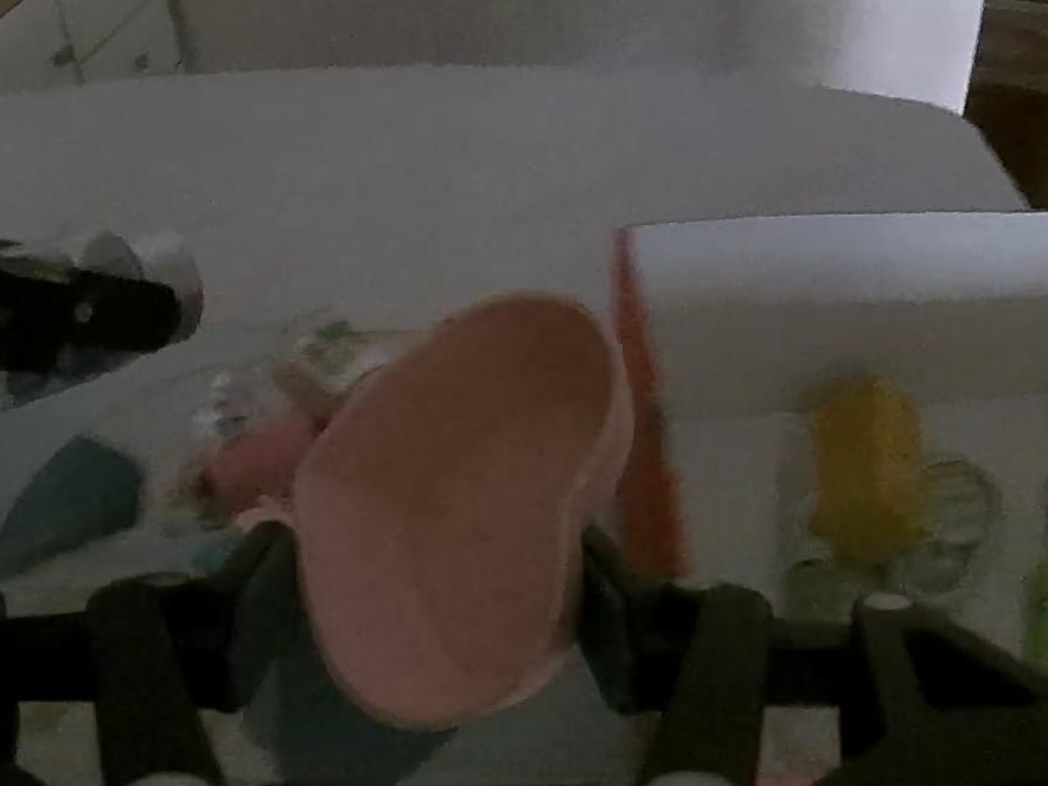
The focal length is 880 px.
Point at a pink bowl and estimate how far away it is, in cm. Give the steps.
Pixel: (448, 499)
Edge pixels: (383, 720), (514, 295)
Size in the image = √((514 - 383)² + (720 - 295)²) = 445 px
True size ≈ 6.9 cm
Depth = focal length · true size / size in the image = 880 · 6.9 / 445 = 13.6 cm
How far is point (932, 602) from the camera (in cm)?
28.9
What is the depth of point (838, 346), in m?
0.356
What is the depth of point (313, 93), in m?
0.674
